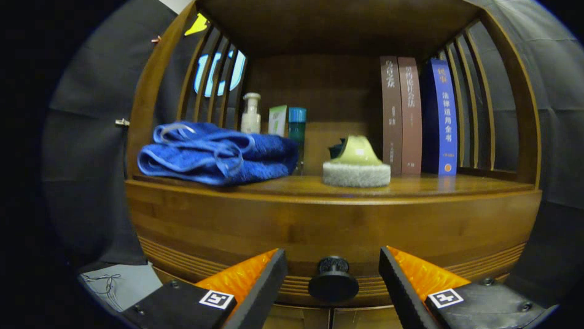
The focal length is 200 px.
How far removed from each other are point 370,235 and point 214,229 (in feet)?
0.45

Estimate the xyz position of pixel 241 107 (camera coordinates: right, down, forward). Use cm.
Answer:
(-14.9, -17.9, 53.4)

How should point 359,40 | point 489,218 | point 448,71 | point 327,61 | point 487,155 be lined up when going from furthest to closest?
point 327,61
point 359,40
point 448,71
point 487,155
point 489,218

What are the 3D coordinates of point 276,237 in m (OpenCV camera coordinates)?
(-0.015, 0.068, 0.158)

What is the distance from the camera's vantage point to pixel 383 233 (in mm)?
139

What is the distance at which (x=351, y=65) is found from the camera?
1.598 feet

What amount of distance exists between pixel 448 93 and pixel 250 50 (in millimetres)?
524

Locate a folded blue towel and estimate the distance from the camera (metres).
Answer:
(215, 154), 0.170 metres

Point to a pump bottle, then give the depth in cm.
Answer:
(252,113), 43.4 cm

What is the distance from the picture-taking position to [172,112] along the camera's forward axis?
92.7cm

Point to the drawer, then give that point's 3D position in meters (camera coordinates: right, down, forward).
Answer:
(330, 230), at (0.028, 0.059, 0.148)

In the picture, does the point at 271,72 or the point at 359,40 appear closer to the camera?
the point at 359,40

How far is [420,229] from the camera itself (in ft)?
0.43

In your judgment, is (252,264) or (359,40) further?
(359,40)

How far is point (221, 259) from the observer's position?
17.1 centimetres

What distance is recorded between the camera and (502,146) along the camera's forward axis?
0.45 meters

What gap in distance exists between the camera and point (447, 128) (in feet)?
0.92

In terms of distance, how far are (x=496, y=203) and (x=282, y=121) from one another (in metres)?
0.41

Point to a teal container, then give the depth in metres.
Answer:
(298,125), 0.414 metres

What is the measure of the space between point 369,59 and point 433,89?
26.5cm

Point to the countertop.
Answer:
[428,186]

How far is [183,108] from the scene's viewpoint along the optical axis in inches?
12.07
